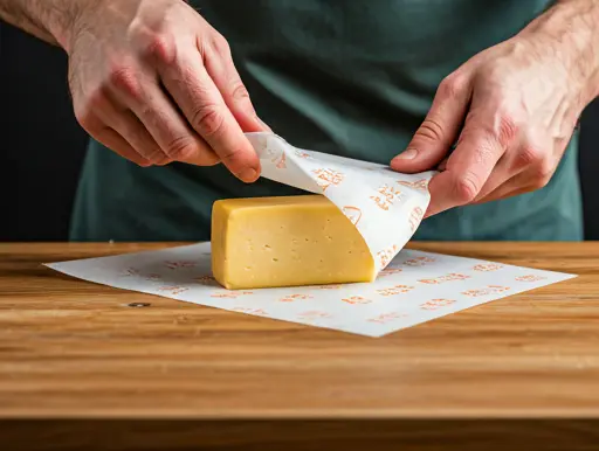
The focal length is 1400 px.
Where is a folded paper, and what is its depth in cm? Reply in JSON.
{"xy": [352, 302], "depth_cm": 85.7}
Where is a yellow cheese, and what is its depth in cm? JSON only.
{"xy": [286, 243], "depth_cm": 91.5}
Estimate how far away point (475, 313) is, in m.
0.827
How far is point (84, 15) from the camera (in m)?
0.939
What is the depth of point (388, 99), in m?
1.130
